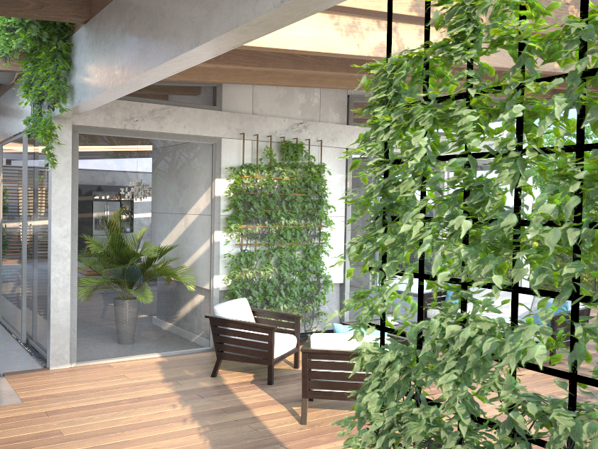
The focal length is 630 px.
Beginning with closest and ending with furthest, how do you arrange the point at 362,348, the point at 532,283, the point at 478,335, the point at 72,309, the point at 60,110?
the point at 532,283 < the point at 478,335 < the point at 362,348 < the point at 60,110 < the point at 72,309

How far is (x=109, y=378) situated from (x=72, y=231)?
1637 mm

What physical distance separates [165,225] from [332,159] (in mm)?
2620

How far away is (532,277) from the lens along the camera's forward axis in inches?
72.9

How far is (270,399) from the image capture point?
589 cm

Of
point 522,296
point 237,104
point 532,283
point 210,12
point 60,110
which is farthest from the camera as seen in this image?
point 522,296

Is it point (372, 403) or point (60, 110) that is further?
point (60, 110)

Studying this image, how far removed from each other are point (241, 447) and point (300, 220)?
4.08 metres

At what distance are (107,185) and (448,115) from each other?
18.2ft

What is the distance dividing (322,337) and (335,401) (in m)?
1.03

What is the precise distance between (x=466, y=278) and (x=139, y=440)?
139 inches

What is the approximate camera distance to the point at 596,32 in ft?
5.92

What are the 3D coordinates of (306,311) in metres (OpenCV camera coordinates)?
(0.10, 1.17, 8.54)

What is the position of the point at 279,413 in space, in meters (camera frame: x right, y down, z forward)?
(-0.17, 1.64, 5.50)

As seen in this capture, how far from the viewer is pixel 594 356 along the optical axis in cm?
804

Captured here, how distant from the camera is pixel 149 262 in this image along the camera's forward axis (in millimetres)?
7385

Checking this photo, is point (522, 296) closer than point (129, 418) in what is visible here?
No

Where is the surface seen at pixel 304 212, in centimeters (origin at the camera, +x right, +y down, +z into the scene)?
(7, -16, 840)

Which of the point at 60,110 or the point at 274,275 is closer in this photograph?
the point at 60,110

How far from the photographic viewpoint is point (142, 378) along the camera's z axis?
6.50 meters

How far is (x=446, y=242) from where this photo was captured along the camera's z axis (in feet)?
7.14

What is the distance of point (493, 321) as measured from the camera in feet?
6.65

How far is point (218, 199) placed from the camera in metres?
7.82
